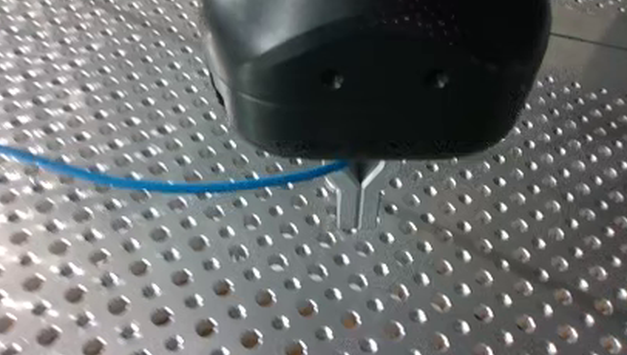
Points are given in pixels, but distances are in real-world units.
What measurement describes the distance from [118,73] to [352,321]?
0.22 m

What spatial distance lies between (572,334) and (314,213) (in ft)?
0.44

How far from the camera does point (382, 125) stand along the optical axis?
0.09m

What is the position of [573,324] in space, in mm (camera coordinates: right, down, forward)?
(122, 69, 217)

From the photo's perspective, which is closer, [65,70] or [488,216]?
[488,216]

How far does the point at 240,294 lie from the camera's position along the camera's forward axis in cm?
21.3

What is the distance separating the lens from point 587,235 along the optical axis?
0.833 ft

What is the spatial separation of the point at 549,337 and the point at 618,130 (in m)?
0.18

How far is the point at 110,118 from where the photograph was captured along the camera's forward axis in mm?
283

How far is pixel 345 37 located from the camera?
0.237ft

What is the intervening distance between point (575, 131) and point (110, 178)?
29.0cm

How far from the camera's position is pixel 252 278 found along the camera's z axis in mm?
221

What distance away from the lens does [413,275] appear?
22.8 centimetres

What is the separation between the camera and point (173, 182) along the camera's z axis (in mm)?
253

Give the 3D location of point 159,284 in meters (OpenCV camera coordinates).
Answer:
(-0.069, 0.049, 0.213)

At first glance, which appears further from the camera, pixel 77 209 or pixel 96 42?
pixel 96 42
